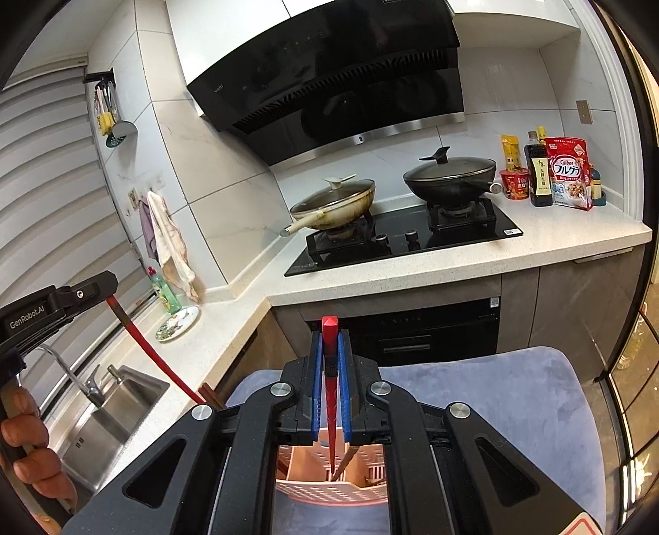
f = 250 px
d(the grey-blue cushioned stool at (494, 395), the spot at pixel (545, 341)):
52.1 centimeters
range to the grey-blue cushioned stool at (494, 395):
31.4 centimeters
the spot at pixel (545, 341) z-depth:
59.5 centimeters
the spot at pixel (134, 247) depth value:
88.0 centimeters
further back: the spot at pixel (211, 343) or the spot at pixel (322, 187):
The spot at pixel (322, 187)
